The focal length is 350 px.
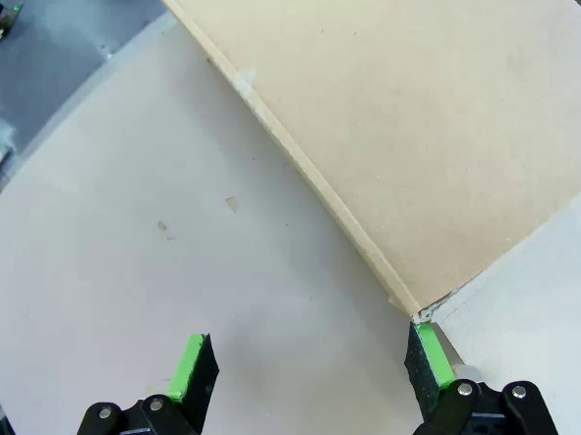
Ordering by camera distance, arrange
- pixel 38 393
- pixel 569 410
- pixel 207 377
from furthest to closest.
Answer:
pixel 38 393, pixel 569 410, pixel 207 377

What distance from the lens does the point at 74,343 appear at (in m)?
0.262

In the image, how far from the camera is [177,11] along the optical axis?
170mm

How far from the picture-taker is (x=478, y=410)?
8.2 cm

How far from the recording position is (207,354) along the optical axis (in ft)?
0.424

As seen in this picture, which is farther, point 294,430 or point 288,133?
point 294,430

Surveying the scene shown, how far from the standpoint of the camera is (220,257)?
0.250 metres

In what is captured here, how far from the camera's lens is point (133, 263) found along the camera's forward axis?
262mm

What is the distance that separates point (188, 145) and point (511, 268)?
25.9 centimetres

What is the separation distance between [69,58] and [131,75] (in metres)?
1.514

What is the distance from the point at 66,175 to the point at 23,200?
2.76 inches

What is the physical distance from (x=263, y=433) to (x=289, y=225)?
0.505ft

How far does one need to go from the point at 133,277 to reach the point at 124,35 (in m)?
1.625

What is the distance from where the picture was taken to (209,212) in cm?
25.7

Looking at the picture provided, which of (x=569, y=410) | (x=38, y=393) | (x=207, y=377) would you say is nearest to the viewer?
(x=207, y=377)

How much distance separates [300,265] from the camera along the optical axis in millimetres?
240

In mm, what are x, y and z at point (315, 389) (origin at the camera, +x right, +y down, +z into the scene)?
(17, 118, 225)

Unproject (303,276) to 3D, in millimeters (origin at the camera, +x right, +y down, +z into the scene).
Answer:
(9, 40, 239)

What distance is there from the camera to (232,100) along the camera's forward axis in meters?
0.269

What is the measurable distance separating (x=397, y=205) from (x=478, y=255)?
0.037 metres

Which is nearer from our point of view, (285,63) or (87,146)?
(285,63)

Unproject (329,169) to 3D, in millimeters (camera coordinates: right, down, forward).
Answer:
(15, -19, 137)

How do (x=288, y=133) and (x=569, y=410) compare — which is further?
(x=569, y=410)
